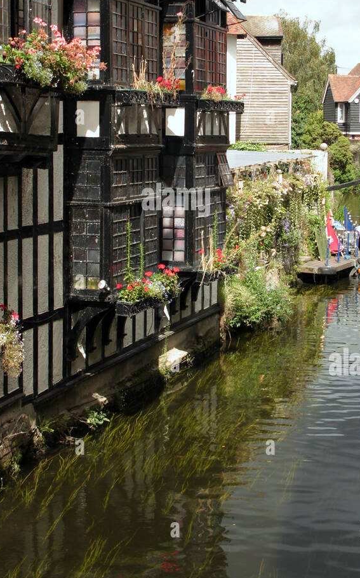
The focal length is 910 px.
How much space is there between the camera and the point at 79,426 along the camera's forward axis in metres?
15.8

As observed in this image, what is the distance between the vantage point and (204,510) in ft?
43.5

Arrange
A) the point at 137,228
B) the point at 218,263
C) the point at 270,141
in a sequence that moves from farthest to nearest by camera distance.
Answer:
the point at 270,141
the point at 218,263
the point at 137,228

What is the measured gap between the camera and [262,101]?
4519 centimetres

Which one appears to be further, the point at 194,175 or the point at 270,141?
the point at 270,141

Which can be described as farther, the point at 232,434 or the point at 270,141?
the point at 270,141

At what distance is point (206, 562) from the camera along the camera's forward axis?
38.4 feet

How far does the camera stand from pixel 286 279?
2912cm

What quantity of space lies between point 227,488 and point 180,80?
28.1 feet

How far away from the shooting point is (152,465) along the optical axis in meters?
14.8

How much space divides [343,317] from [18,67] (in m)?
16.5

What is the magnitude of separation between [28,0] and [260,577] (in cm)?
802

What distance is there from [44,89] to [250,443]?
7340 mm

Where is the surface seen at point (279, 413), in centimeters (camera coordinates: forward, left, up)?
(1761, -190, -237)

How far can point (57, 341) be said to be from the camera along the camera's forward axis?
49.3 feet

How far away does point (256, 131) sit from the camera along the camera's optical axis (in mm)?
45939

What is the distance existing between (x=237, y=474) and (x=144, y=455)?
1634 millimetres

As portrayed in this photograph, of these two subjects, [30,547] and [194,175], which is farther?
[194,175]

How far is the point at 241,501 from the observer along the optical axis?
534 inches

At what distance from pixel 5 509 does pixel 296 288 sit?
19.0 m

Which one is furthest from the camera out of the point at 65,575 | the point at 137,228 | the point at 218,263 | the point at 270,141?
the point at 270,141

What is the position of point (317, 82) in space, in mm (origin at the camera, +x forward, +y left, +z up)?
(73982, -11300, 16950)

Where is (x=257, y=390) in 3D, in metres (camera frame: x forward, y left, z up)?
(19.08, -1.61, -2.11)
